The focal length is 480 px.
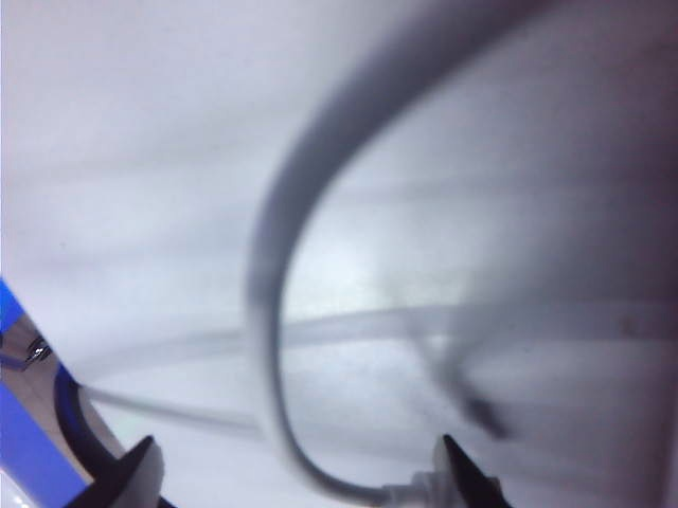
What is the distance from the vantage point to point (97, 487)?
0.261 feet

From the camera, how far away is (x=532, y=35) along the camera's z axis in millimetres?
72

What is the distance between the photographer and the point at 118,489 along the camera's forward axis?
8.5 cm

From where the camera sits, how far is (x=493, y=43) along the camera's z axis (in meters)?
0.074
